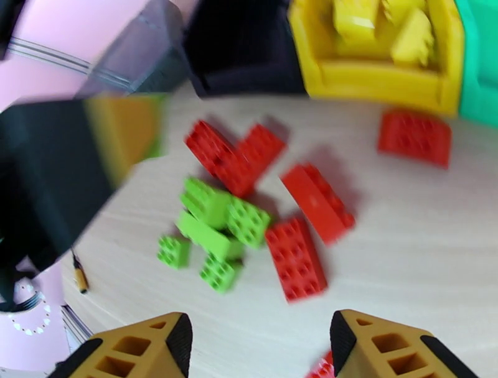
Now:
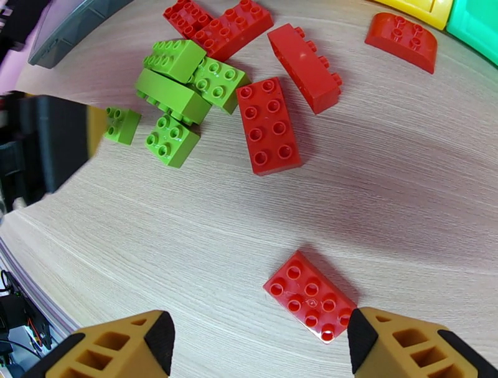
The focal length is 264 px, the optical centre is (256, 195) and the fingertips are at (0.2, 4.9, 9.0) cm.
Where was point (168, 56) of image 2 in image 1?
[200, 206]
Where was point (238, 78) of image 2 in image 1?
[263, 223]
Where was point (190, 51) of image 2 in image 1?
[217, 201]
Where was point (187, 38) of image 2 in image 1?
[211, 175]
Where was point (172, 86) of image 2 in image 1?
[210, 234]
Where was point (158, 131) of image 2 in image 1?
[208, 266]
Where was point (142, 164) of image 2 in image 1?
[201, 284]
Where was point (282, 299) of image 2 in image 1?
out of view
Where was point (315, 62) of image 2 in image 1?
[325, 208]
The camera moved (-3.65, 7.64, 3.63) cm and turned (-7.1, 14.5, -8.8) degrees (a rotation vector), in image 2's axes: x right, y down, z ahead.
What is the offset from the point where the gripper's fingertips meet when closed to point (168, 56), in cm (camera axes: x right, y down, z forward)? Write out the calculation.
Same point in image 1: (200, 206)
Lens distortion: too large to triangulate
Estimated depth: about 17.7 cm
Right of the camera: about -7.0 cm
Down from the camera: about -11.1 cm
Offset = (right, down, depth) - fingertips = (-7.0, -11.1, 17.7) - (0.2, 4.9, 9.0) = (-7.2, -16.0, 8.7) cm
Is that point where the fingertips would close? no
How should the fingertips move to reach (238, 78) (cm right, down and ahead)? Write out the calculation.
Same point in image 1: (263, 223)
Lens distortion: too large to triangulate
Estimated depth: about 17.7 cm
Right of the camera: about -1.3 cm
Down from the camera: about -8.5 cm
Offset = (right, down, depth) - fingertips = (-1.3, -8.5, 17.7) - (0.2, 4.9, 9.0) = (-1.5, -13.4, 8.7) cm
Is that point where the fingertips would close? no
